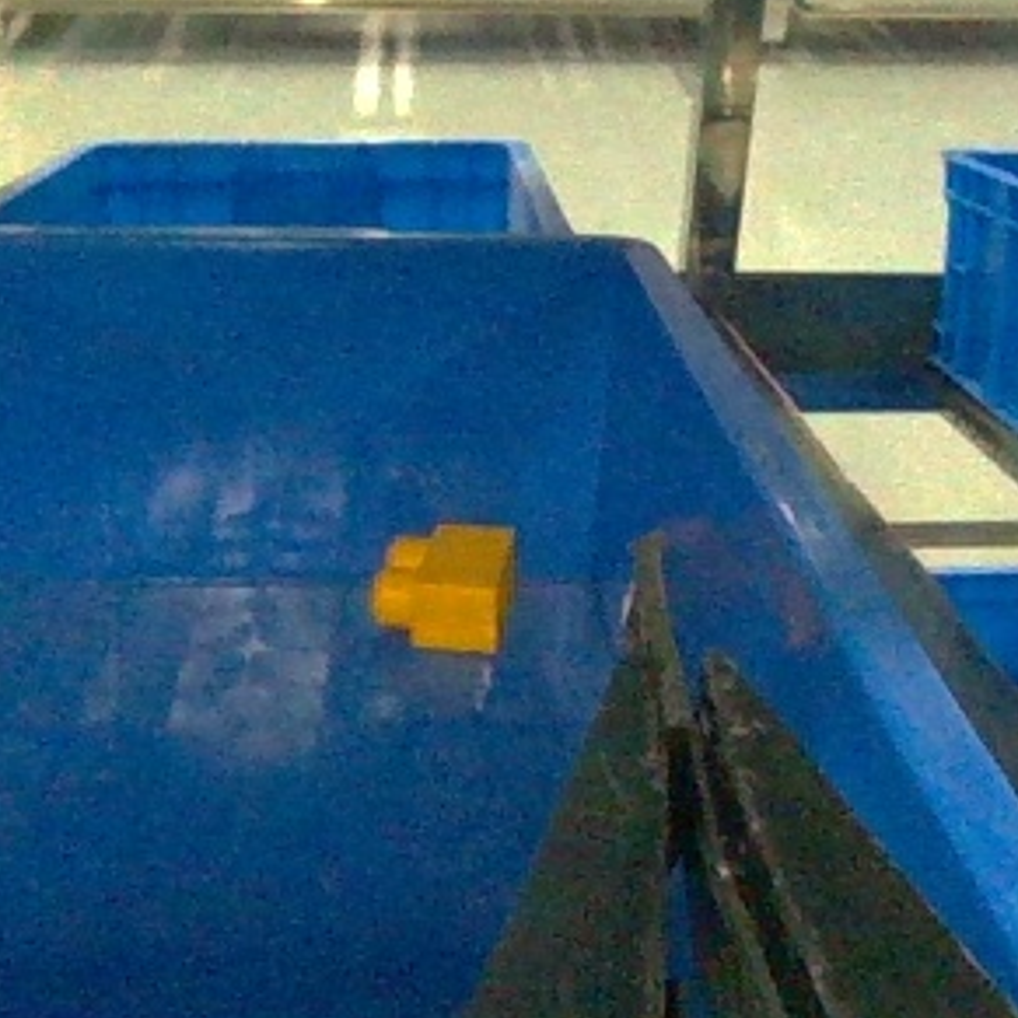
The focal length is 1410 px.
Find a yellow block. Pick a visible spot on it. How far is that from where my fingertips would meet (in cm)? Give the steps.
Where the fingertips would meet: at (669, 708), depth ≈ 10.0 cm
Yellow block: at (449, 585), depth ≈ 61.0 cm
Ahead = object depth − fingertip depth = 61.0 − 10.0 = 51.0 cm
Right of the fingertips ≈ -5.1 cm
Down from the fingertips ≈ 6.2 cm
Total distance = √(ahead² + right² + down²) = √(51.0² + (-5.1)² + 6.2²) = 51.6 cm
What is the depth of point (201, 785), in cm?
52.8
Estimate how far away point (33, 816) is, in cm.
50.7
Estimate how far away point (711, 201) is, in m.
1.054
